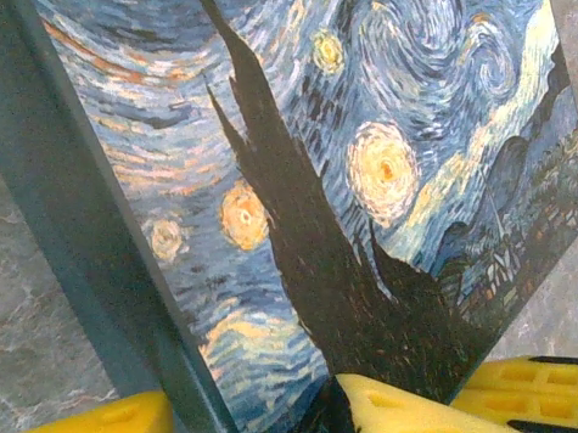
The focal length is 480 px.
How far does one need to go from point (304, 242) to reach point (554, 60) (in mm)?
132

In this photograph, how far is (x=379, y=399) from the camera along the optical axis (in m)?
0.08

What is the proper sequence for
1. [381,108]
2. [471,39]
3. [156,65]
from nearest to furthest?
[156,65] → [381,108] → [471,39]

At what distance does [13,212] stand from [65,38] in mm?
78

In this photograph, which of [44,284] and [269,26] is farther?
[44,284]

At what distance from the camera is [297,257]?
9.1 centimetres

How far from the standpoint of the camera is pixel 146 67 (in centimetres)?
7.3

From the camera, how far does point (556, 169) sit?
0.555 feet

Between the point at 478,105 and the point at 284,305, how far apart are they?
87 millimetres

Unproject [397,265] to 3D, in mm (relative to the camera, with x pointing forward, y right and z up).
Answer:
(111, 24, -11)

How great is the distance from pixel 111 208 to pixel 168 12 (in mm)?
33

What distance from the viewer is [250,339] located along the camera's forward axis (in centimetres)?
8.3

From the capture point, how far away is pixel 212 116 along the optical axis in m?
0.08

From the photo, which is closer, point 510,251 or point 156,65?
point 156,65

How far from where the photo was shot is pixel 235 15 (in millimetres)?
85

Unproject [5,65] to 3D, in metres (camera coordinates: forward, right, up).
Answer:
(0.079, -0.049, 0.026)

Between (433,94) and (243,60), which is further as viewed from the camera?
(433,94)

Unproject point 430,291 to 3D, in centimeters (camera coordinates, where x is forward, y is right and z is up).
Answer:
(11.8, 3.4, -1.8)

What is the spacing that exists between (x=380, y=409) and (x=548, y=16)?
15.4 cm

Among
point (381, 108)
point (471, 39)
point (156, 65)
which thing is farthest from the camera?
point (471, 39)

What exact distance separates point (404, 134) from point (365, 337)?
48 millimetres

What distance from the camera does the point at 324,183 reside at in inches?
3.82

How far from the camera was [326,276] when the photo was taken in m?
0.10
